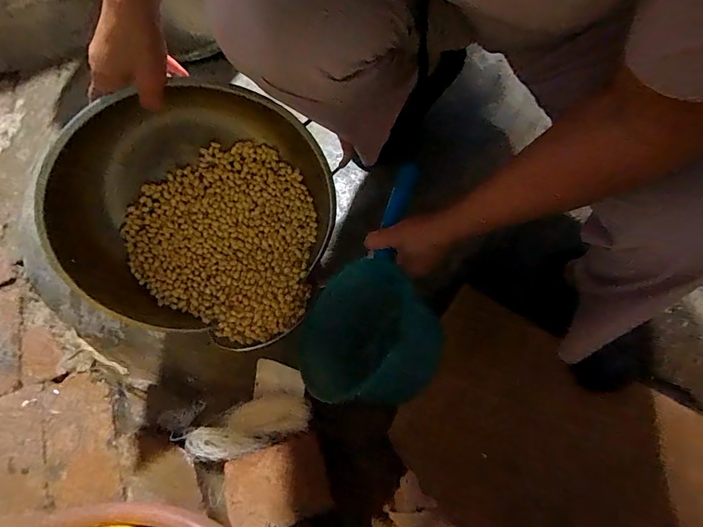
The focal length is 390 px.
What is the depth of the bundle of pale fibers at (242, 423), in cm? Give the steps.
Endpoints: (185, 451), (310, 403)
Actual size ~ 21.6 cm
Apparent size = sqrt((310 - 185)**2 + (451 - 403)**2) = 134 px
Distance from the camera = focal length * actual size / apparent size = 390 * 21.6 / 134 = 62.9 cm
